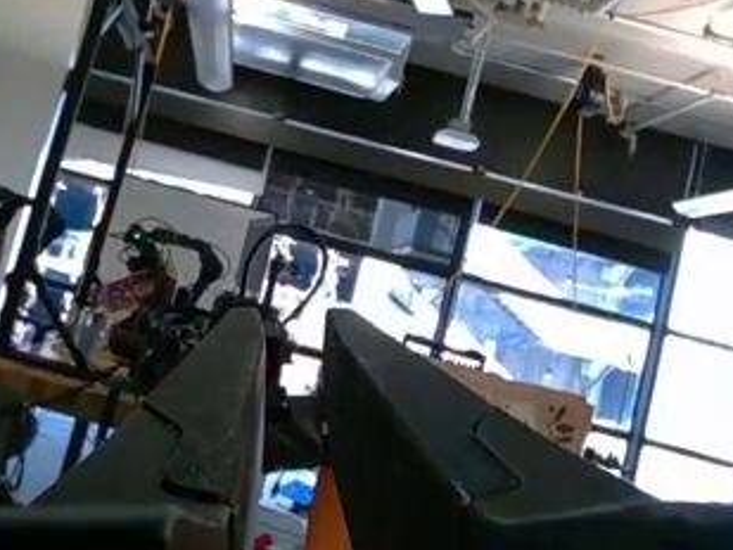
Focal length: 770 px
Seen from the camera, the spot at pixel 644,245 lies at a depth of 4.7 meters.
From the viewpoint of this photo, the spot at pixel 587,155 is 4.6 meters away.
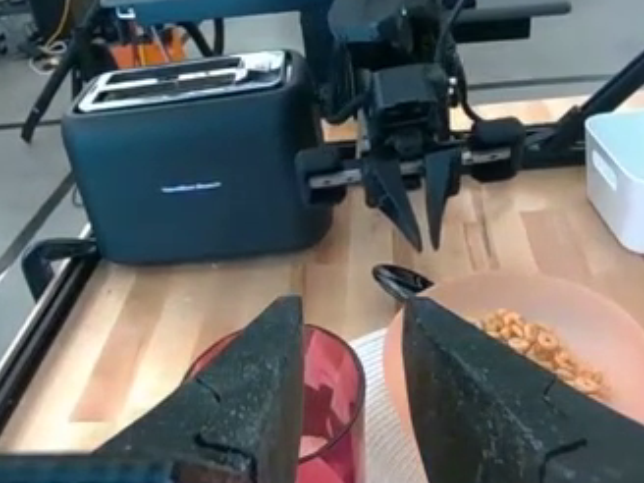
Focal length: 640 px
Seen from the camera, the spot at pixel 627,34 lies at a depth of 3.2 meters.
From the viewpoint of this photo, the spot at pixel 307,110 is 0.6 meters away.
